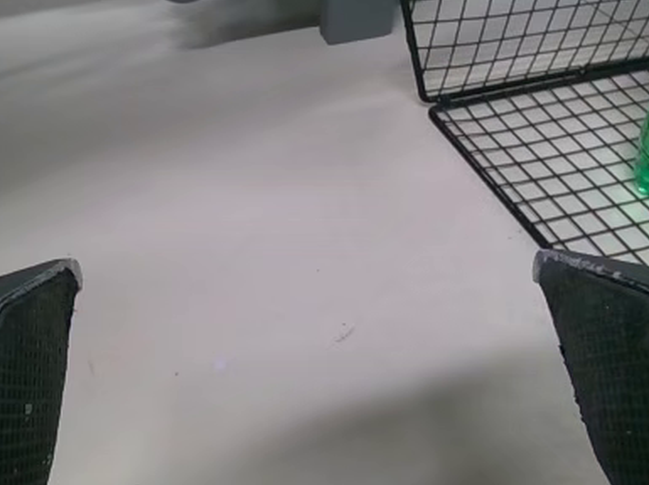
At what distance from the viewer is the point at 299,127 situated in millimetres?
316

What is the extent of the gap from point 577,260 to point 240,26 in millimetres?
325

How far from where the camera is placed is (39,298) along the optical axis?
0.269 feet

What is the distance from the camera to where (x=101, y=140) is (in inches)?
11.90

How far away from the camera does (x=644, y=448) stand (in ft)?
0.265

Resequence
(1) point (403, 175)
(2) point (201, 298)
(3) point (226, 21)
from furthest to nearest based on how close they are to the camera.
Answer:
(3) point (226, 21) → (1) point (403, 175) → (2) point (201, 298)

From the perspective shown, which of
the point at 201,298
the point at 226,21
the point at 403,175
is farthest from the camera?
the point at 226,21

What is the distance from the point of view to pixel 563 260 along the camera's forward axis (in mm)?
99

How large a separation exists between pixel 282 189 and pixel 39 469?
211mm

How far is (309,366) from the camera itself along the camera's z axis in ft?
0.716

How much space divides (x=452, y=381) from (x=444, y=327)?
0.96 inches

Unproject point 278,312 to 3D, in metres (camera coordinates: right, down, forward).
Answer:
(-0.016, 0.025, 0.236)

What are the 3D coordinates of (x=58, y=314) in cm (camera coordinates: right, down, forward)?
(-3.7, 1.0, 8.9)

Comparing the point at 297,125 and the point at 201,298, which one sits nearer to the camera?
the point at 201,298

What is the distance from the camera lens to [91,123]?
311mm

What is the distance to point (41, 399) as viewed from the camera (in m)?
0.081

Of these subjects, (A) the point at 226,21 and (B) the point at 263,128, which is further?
(A) the point at 226,21

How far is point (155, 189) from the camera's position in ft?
0.915

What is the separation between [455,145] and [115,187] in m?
0.155

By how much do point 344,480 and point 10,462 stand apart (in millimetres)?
131

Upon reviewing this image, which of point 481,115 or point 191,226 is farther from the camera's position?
point 481,115

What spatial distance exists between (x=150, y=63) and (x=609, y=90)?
24.1cm

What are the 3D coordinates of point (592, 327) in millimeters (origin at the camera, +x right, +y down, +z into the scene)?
(35, 11, 92)
